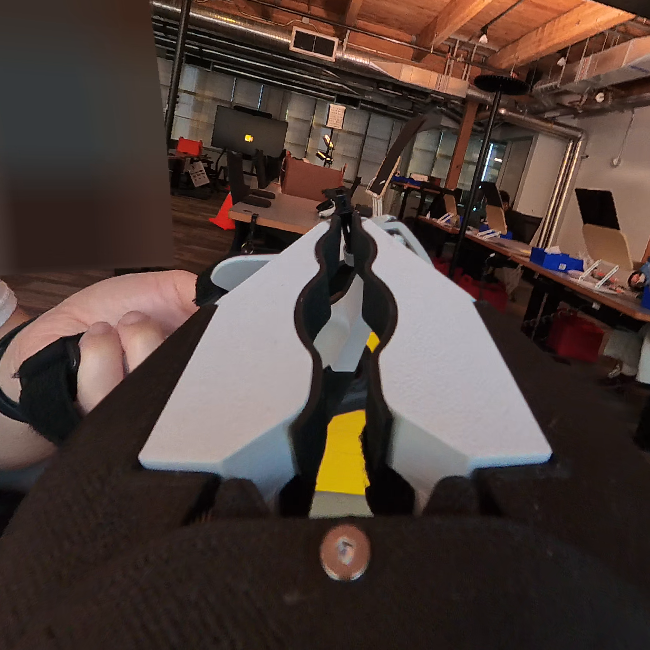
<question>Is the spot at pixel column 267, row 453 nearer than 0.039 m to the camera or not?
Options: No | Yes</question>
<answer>No</answer>
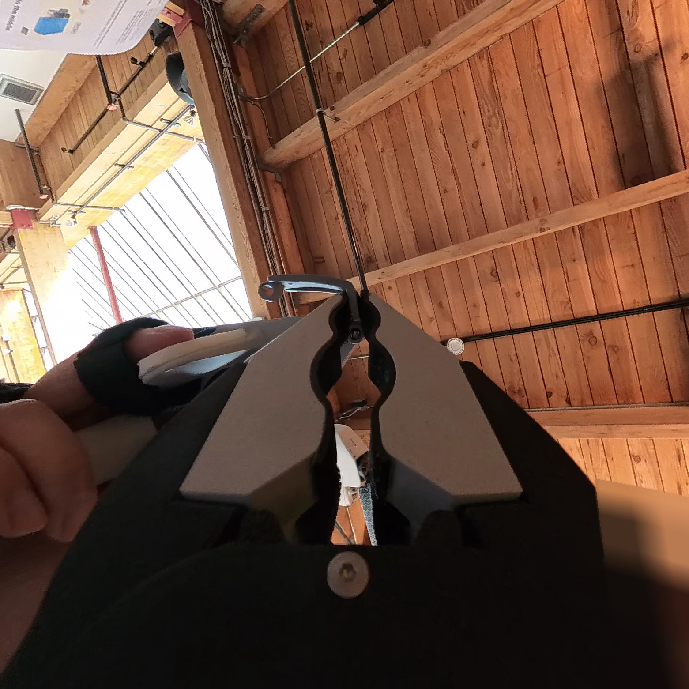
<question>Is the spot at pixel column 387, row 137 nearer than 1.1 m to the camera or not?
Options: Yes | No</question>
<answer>No</answer>
